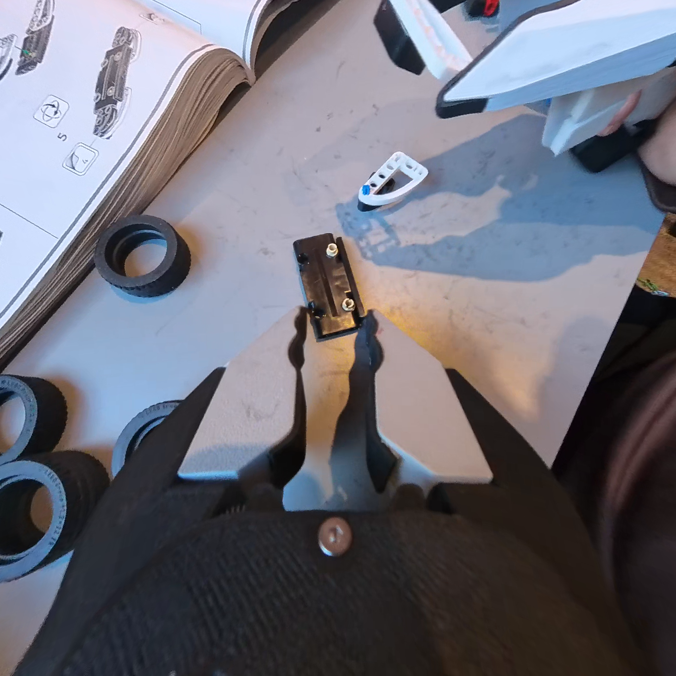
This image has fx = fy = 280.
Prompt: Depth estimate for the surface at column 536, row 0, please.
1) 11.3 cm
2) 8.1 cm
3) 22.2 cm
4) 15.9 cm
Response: 1

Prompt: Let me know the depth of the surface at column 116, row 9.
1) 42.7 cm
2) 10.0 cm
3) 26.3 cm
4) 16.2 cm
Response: 4

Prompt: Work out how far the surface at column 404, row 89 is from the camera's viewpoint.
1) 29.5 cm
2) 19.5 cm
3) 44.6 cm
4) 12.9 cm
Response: 2

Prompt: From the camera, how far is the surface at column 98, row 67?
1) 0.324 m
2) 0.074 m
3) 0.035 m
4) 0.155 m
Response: 4

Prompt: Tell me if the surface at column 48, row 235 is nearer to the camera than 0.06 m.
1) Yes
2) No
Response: 2

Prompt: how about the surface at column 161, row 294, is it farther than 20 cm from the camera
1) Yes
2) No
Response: 2

